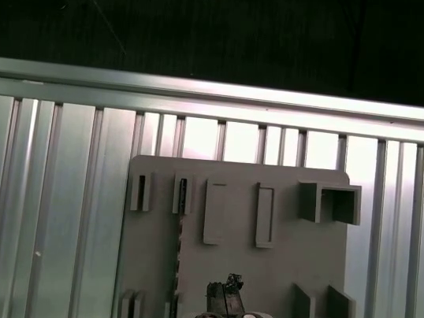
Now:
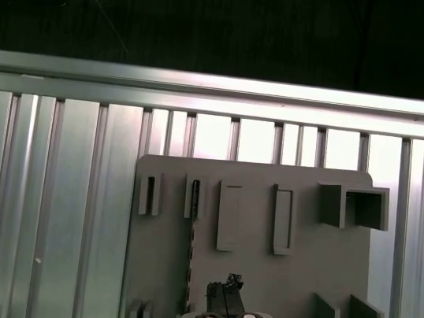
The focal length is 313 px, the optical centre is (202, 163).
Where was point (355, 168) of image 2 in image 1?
[334, 168]
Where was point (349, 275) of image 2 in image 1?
[327, 267]
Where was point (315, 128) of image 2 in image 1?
[296, 130]
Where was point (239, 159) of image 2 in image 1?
[225, 159]
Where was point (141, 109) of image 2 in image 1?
[134, 112]
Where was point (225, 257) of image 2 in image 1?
[212, 250]
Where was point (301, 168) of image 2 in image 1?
[282, 168]
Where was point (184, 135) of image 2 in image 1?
[174, 137]
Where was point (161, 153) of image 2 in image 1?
[152, 153]
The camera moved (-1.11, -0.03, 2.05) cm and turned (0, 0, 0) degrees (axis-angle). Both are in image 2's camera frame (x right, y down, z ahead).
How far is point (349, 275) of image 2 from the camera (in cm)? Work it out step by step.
Same point in image 1: (327, 267)
Lens distortion: small
Corrected for the turn = (327, 267) rotated by (0, 0, 0) degrees = (327, 267)
Disparity in x = 327 - 349 = -22 px
Pixels from centre = 327 - 202 = 125 px
Depth = (focal length × move right - pixels from centre × move ahead) / disparity = (313 × (-1.11) - 125 × 2.05) / (-22) = (-347.43 - 256.25) / (-22) = -603.68 / (-22) = 27.4 cm
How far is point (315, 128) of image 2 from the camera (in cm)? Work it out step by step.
Same point in image 1: (296, 130)
Lens distortion: small
Corrected for the turn = (296, 130) rotated by (0, 0, 0) degrees = (296, 130)
Disparity in x = 296 - 315 = -19 px
Pixels from centre = 296 - 202 = 94 px
Depth = (focal length × move right - pixels from centre × move ahead) / disparity = (313 × (-1.11) - 94 × 2.05) / (-19) = (-347.43 - 192.7) / (-19) = -540.13 / (-19) = 28.4 cm
